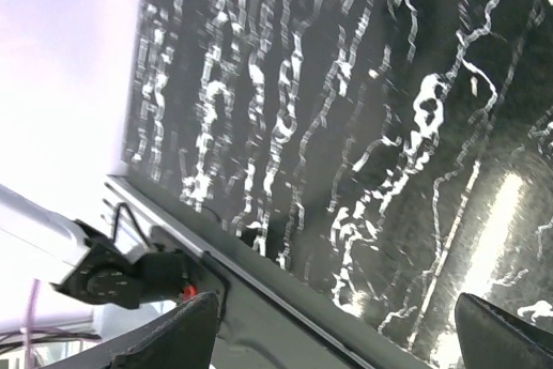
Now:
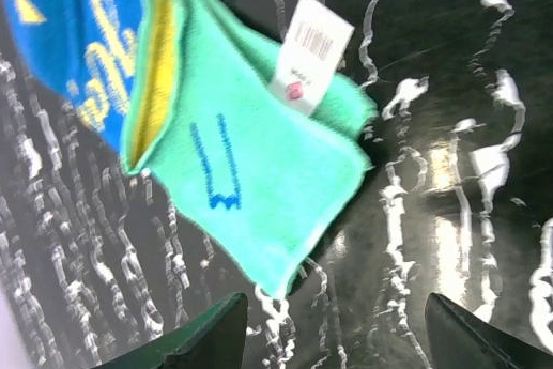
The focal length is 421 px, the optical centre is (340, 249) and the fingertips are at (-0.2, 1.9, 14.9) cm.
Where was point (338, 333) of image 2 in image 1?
[481, 149]
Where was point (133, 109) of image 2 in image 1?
out of view
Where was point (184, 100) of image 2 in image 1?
out of view
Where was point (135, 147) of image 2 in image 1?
out of view
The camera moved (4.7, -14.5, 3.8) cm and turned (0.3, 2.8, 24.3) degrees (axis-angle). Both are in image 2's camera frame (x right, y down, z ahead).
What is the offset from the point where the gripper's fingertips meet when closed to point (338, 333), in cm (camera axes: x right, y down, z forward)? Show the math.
Match in image 1: (481, 149)
Lens distortion: small
Without the rotation = (481, 149) rotated by (-0.3, -2.8, -24.3) degrees = (407, 108)
Shift in y = 108 - 333 = -225 px
Pixels from centre = 108 - 249 = -141 px
Depth = (focal length · move down - pixels from centre · move ahead) / shift = (421 · (-14.5) - (-141) · 3.8) / (-225) = (-6104.5 - (-535.8)) / (-225) = -5568.7 / (-225) = 24.7 cm
Right of the camera = (x - centre x) · depth / focal length = (338 - 340) · 24.7 / 421 = -0.1 cm
Down from the camera = (y - centre y) · depth / focal length = (333 - 249) · 24.7 / 421 = 4.9 cm
From the fingertips = (right, down, depth) - fingertips = (-0.1, 4.9, 24.7) - (-0.2, 1.9, 14.9) = (0.1, 3.0, 9.8) cm
Between the fingers? no
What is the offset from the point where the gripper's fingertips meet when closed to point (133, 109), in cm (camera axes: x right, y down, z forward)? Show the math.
Match in image 1: out of view, so can't triangulate
Depth by eye ≈ 25.8 cm
Right of the camera ≈ -12.9 cm
Down from the camera ≈ -8.7 cm
From the fingertips = (right, down, depth) - fingertips = (-12.9, -8.7, 25.8) - (-0.2, 1.9, 14.9) = (-12.7, -10.6, 10.9) cm
Between the fingers? no
